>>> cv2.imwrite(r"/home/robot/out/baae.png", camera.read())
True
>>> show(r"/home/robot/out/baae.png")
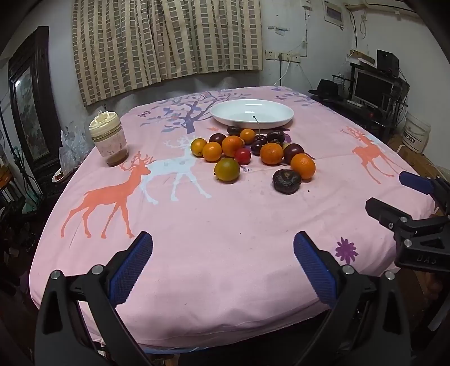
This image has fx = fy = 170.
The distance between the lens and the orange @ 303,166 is 0.26 m.
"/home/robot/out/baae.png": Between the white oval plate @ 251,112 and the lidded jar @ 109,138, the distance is 0.44 m.
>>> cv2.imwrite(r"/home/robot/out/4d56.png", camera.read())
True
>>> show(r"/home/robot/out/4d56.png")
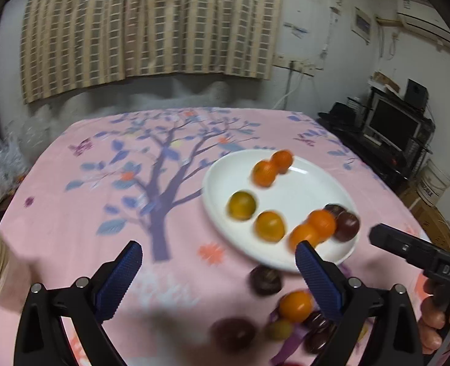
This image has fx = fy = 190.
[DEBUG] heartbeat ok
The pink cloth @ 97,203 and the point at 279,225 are 0.27 m apart.
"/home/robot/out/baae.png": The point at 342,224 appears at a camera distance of 0.18 m.
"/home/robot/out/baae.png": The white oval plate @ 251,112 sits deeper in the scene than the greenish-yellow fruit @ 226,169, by 0.27 m.
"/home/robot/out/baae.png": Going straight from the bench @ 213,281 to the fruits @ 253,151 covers 0.26 m.
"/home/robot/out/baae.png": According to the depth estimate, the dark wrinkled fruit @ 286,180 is 0.25 m from the camera.
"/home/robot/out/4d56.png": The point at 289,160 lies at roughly 0.34 m from the camera.
